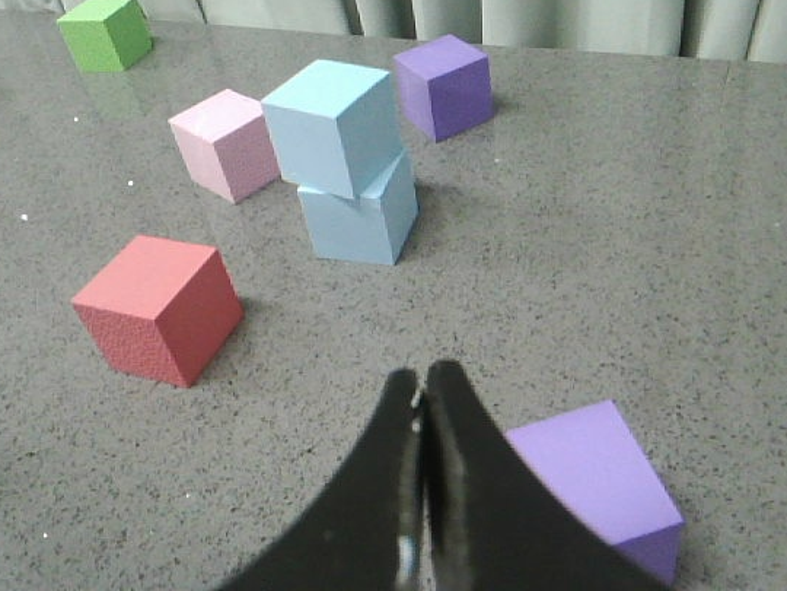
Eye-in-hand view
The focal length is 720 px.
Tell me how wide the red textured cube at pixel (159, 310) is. 0.095 m
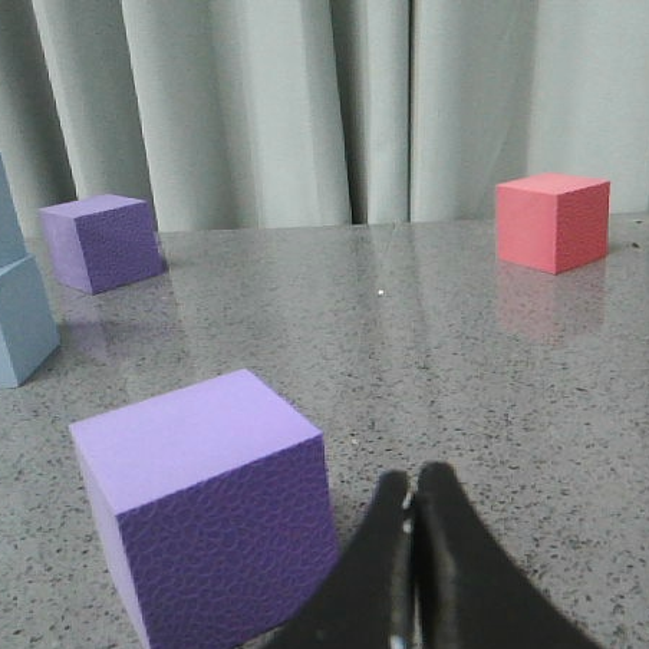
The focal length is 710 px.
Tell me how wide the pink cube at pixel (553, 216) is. 0.084 m
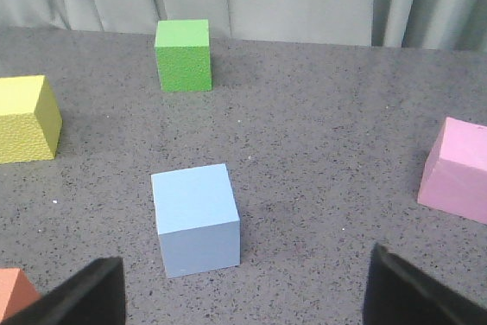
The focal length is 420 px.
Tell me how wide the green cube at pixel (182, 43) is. 0.059 m
